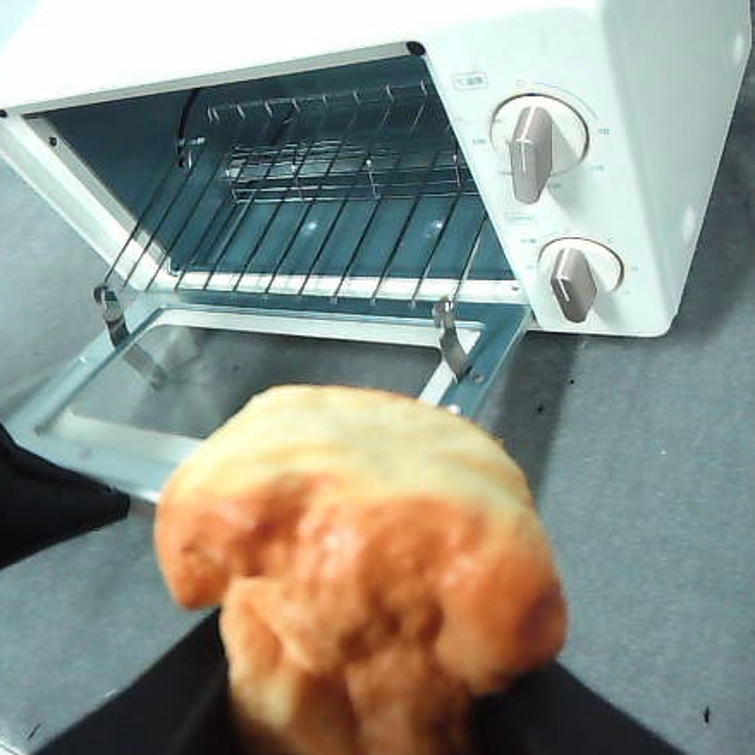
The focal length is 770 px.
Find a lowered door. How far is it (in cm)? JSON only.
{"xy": [202, 387], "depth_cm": 53.1}
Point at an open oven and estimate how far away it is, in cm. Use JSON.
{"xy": [647, 155], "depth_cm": 29.2}
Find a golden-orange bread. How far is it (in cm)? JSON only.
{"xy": [363, 576], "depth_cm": 7.8}
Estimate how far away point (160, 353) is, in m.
0.57
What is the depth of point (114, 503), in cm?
44.4
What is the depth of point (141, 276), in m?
0.54
